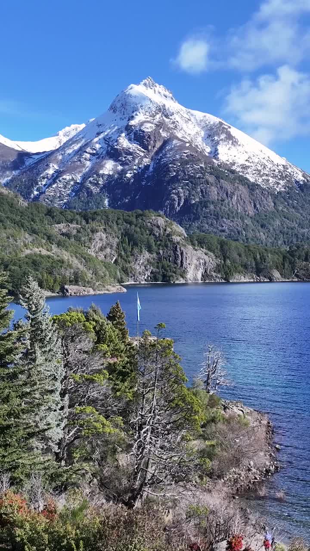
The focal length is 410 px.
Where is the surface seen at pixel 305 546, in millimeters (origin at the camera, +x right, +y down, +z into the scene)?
(8221, 14807, 22391)

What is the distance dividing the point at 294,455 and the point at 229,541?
25064 millimetres

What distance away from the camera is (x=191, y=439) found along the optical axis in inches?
1158

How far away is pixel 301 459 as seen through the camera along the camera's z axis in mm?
35500

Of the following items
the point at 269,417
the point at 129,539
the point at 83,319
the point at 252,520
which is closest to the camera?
the point at 129,539

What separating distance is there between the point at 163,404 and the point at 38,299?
11.1 m

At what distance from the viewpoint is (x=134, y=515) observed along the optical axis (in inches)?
488

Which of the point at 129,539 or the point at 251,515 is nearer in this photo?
the point at 129,539

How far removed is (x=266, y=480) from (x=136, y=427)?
1557cm

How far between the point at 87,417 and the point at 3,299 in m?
11.0

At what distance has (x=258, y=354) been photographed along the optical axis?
71750 millimetres

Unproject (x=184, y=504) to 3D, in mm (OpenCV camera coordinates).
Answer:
(1696, 13181, 23562)

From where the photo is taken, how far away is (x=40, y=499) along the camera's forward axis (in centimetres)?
1566

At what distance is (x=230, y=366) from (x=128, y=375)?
3425 cm

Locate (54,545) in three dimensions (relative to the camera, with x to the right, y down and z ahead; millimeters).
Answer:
(-2873, 7677, 11664)

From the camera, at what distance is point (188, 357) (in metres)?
69.1

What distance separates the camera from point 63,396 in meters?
28.0

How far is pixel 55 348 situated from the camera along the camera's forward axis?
26359 millimetres

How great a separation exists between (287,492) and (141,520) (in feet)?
77.8

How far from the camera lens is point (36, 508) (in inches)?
615

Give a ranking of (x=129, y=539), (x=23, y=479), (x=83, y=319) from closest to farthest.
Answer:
(x=129, y=539) → (x=23, y=479) → (x=83, y=319)

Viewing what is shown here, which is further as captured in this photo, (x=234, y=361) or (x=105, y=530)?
(x=234, y=361)

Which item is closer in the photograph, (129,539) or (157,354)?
(129,539)
